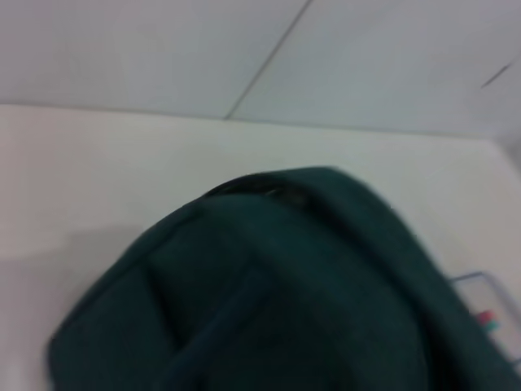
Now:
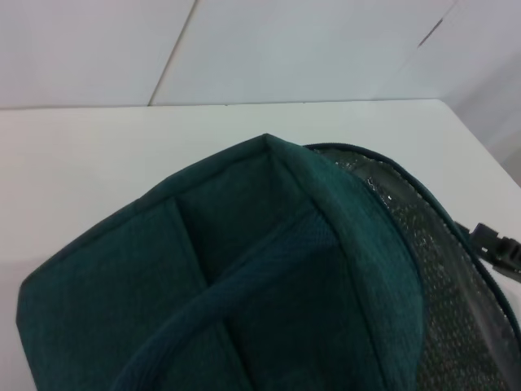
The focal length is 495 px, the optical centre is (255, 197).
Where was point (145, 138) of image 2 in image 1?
[222, 149]
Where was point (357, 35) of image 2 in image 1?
[430, 71]
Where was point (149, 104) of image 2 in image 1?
[227, 117]
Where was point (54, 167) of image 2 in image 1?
[143, 169]
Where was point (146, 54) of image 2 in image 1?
[237, 71]
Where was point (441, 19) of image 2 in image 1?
[510, 63]
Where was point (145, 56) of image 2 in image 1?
[235, 73]
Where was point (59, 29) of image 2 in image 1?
[168, 42]
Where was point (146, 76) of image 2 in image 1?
[231, 91]
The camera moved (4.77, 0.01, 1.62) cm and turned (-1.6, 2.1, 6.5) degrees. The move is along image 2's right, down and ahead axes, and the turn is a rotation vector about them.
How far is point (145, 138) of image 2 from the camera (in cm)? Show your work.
Same point in image 1: (222, 149)
Lens distortion: small
Without the rotation = (222, 149) rotated by (1.6, -2.1, -6.5) degrees = (198, 140)
Disparity in x = 198 - 145 = 53 px
Pixels from centre = 198 - 255 = -57 px
Depth = (focal length × move right - pixels from centre × move ahead) / disparity = (495 × 4.77 - (-57) × 1.62) / 53 = (2361.15 - (-92.34)) / 53 = 2453.49 / 53 = 46.3 cm
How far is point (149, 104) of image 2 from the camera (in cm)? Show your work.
Same point in image 1: (227, 117)
Lens distortion: small
Without the rotation = (227, 117) rotated by (1.6, -2.1, -6.5) degrees = (199, 107)
Disparity in x = 199 - 149 = 50 px
Pixels from centre = 199 - 255 = -56 px
Depth = (focal length × move right - pixels from centre × move ahead) / disparity = (495 × 4.77 - (-56) × 1.62) / 50 = (2361.15 - (-90.72)) / 50 = 2451.87 / 50 = 49.0 cm
